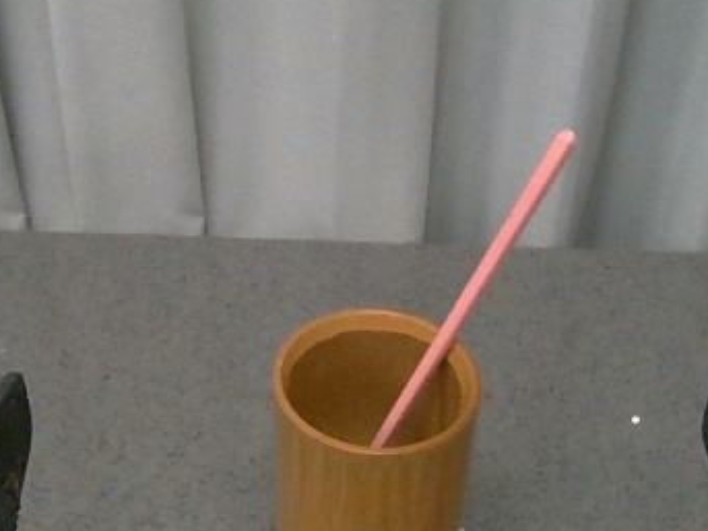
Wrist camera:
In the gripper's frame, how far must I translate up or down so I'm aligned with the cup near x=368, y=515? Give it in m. Down: 0.18 m.
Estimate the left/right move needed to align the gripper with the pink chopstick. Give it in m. Right: 0.10 m.
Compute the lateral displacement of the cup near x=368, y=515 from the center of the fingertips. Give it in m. Right: 0.02 m.
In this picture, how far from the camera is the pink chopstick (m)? 0.30 m.
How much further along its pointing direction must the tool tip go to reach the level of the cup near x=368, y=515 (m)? 0.13 m.
